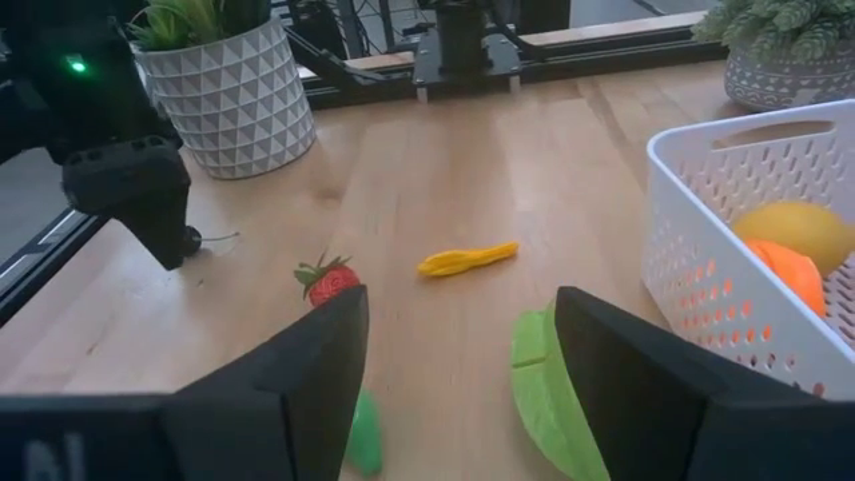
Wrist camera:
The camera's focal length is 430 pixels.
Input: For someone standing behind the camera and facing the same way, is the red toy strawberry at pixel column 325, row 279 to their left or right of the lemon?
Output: Left
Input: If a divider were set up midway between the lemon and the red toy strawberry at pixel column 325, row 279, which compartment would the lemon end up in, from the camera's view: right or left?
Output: Right
